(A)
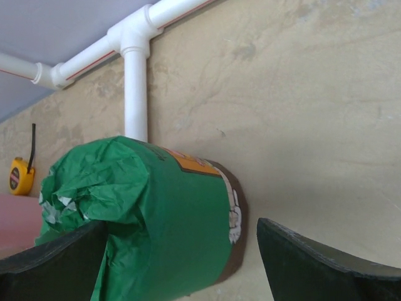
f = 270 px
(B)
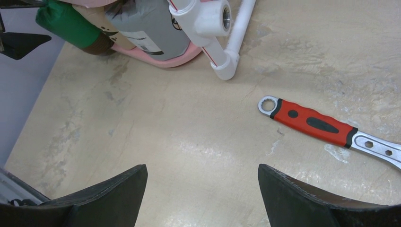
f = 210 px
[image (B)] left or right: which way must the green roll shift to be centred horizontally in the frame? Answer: right
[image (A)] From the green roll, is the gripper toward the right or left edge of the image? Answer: right
